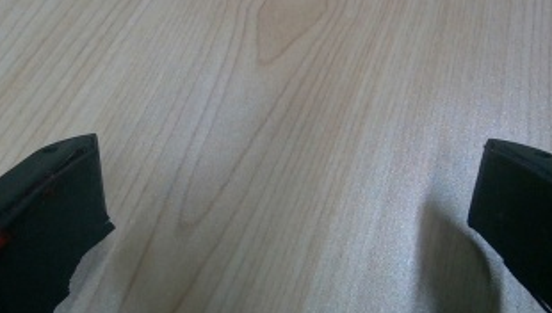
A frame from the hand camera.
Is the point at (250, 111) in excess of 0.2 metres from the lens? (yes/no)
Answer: No.
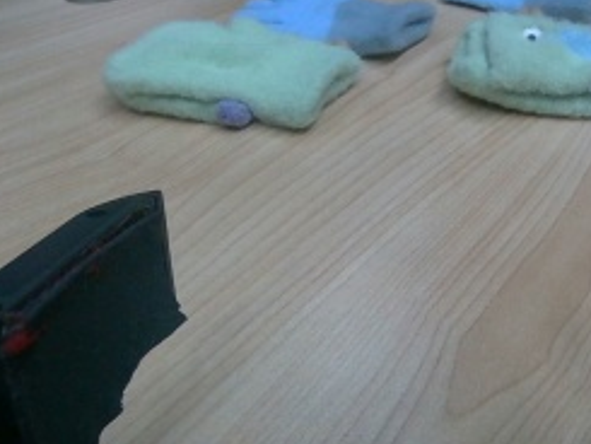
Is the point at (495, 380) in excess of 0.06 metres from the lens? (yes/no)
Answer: Yes.
